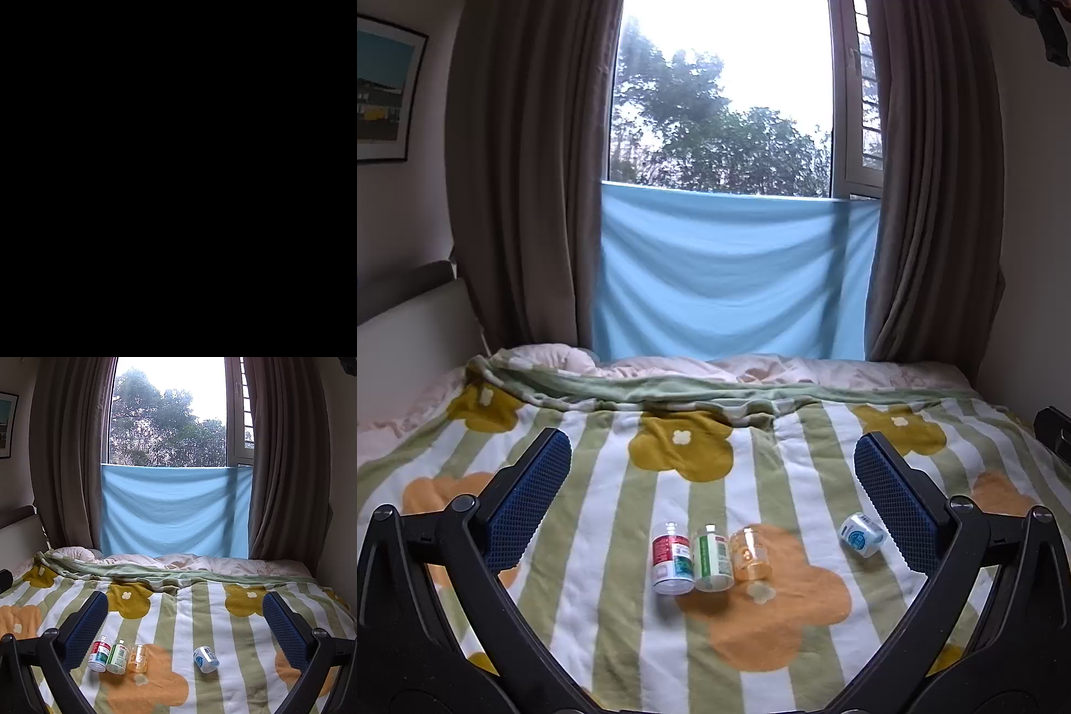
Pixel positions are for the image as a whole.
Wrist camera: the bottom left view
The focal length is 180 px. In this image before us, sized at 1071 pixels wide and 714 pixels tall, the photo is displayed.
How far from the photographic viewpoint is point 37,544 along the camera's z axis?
3.493 ft

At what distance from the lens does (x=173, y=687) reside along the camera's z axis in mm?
391

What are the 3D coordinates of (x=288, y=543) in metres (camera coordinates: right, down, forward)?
(0.708, 0.045, 1.040)

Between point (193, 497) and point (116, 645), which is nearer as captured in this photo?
point (116, 645)

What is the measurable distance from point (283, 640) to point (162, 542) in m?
1.242

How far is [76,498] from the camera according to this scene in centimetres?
104.1

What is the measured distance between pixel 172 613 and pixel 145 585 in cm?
20.3

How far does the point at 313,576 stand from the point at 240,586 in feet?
2.072

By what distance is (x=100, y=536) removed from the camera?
1318 mm

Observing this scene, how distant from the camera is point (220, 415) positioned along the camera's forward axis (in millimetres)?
1018

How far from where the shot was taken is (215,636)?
0.574 meters

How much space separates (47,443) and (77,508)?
559 mm

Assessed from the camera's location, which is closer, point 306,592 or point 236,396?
point 306,592

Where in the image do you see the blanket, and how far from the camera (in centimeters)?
(214, 695), 35.5 centimeters

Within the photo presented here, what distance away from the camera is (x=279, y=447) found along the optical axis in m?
0.802

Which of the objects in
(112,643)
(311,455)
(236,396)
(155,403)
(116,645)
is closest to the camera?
(116,645)

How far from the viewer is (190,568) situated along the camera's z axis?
0.975 meters

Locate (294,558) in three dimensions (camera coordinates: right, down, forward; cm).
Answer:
(79.1, 15.1, 106.8)
